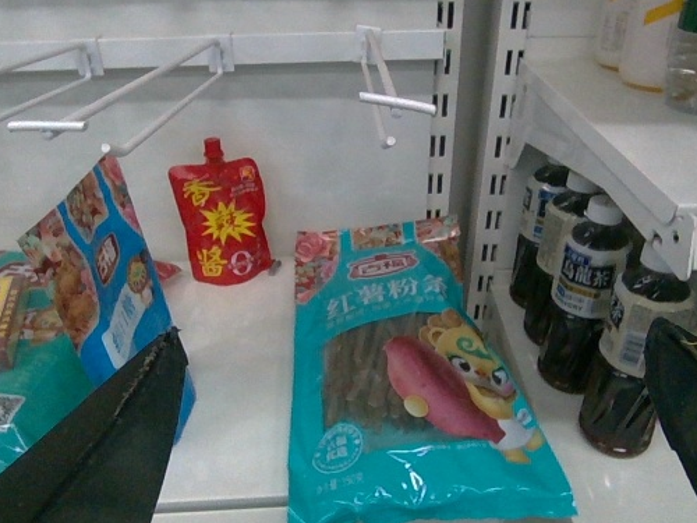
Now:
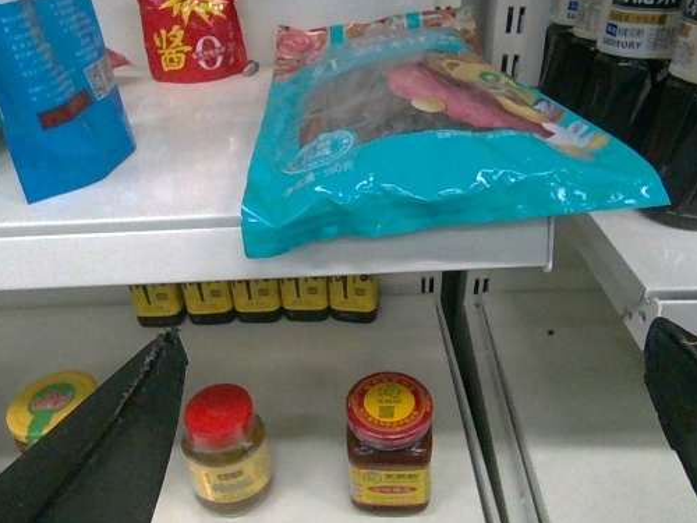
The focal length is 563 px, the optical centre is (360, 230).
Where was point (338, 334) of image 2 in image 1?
hidden
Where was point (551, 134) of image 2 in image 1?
[502, 435]
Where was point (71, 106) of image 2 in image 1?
hidden
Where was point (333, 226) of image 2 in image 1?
[350, 521]
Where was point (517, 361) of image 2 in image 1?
hidden
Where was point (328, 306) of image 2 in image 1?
hidden
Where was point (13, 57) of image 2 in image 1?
hidden
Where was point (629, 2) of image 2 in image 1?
[572, 279]
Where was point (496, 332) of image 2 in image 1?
hidden
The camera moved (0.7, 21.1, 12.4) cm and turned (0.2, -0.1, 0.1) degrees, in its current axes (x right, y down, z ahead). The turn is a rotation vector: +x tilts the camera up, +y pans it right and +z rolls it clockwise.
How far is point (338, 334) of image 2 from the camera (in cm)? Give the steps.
Match in image 1: hidden, so can't triangulate
Depth ≈ 69.5 cm
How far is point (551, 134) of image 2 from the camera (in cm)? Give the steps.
Match in image 1: (502, 435)
Lens distortion: small
With the camera's turn undone = (502, 435) rotated by (-0.2, 0.1, -0.1) degrees = (504, 437)
Disparity in y = 437 - 134 = 303 px
Pixels from centre = 437 - 230 = 207 px
Depth = (focal length * move down - pixels from centre * move ahead) / disparity = (563 * 21.1 - 207 * 12.4) / 303 = (11879.3 - 2566.8) / 303 = 9312.5 / 303 = 30.7 cm
